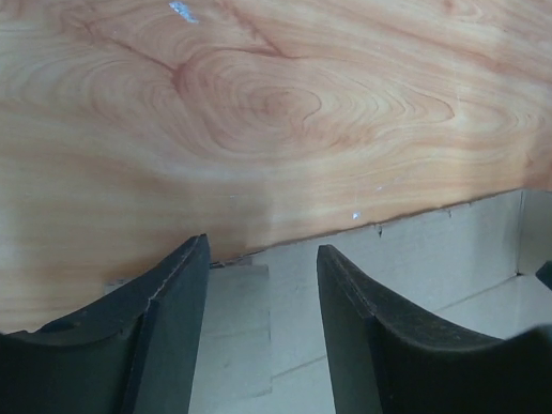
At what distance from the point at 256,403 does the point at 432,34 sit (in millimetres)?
190

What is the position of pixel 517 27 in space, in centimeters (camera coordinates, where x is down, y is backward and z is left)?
(-10.2, -23.7, -13.7)

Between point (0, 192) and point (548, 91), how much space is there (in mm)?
302

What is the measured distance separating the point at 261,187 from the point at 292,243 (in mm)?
29

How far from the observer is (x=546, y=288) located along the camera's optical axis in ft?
1.019

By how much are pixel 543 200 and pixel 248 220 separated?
0.201m

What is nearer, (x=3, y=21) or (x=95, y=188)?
(x=3, y=21)

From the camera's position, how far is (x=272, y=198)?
16.9cm

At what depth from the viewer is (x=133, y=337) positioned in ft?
0.229

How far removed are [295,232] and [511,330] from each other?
205mm

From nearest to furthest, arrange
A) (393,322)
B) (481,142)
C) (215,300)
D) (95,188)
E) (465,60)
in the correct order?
(393,322) < (95,188) < (215,300) < (465,60) < (481,142)

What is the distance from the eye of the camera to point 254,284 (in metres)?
0.172

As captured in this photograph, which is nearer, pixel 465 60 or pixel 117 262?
pixel 117 262

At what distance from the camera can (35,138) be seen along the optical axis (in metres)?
0.120

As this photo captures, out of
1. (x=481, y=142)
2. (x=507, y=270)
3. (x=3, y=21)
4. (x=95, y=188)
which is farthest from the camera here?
(x=507, y=270)

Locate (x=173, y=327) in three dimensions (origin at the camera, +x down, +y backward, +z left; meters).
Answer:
(0.029, -0.099, 0.024)

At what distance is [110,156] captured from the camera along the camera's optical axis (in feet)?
0.434

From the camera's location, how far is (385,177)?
201 mm

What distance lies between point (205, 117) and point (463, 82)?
0.148 metres

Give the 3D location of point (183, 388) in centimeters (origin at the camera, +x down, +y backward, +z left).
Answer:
(4.9, -11.4, 2.5)

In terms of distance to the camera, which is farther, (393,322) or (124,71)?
(124,71)

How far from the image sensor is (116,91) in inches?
5.10

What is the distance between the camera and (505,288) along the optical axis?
0.918ft
